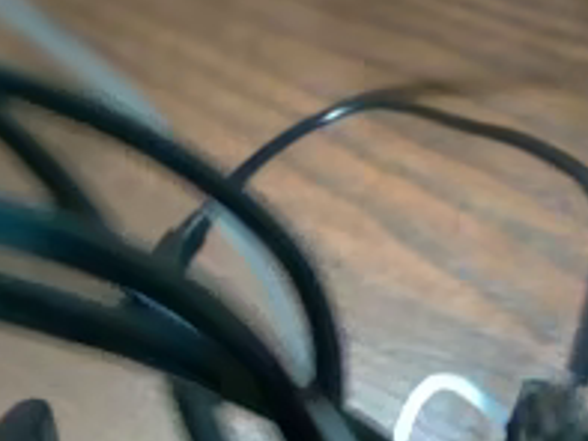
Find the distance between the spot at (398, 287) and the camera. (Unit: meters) 0.286 meters.
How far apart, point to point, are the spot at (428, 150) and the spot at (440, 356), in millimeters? 59 millimeters.
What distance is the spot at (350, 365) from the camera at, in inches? 11.4 inches.
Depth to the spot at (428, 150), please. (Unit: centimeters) 28.6 centimeters.
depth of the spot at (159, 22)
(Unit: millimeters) 331 millimeters.
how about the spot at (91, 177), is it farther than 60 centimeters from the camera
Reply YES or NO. NO.
